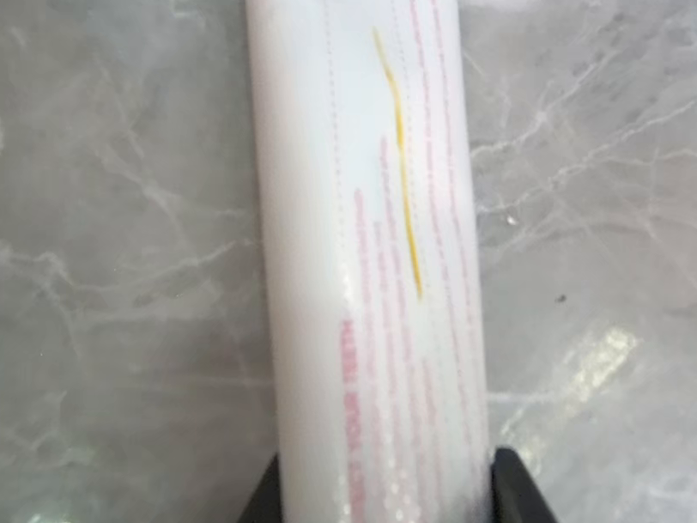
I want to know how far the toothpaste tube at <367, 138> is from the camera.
9.9 cm

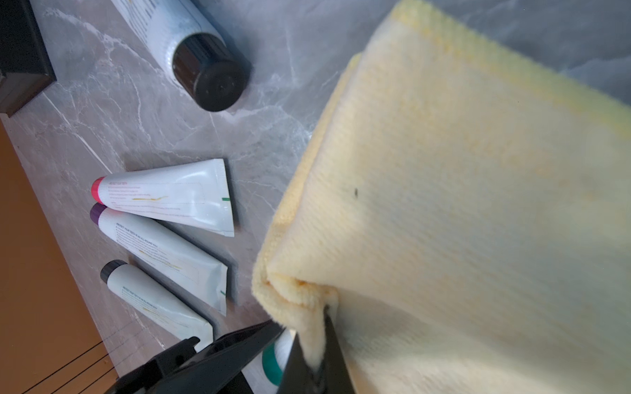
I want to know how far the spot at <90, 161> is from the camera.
28.5 cm

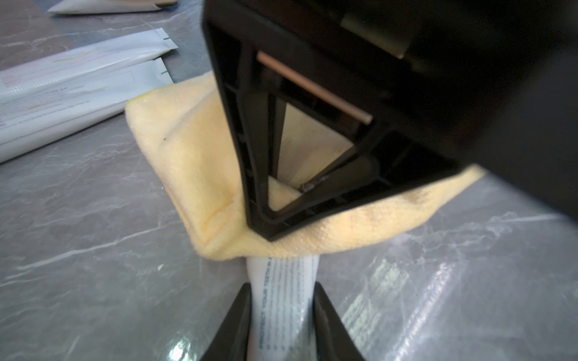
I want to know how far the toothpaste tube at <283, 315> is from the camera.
8.2 cm

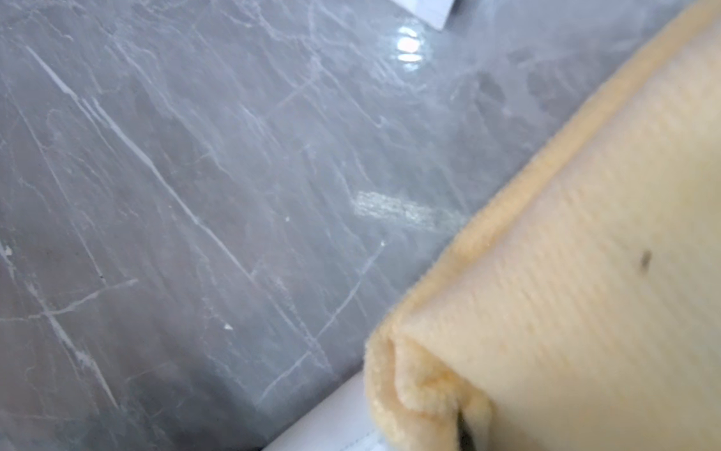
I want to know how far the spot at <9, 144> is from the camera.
21.0 cm

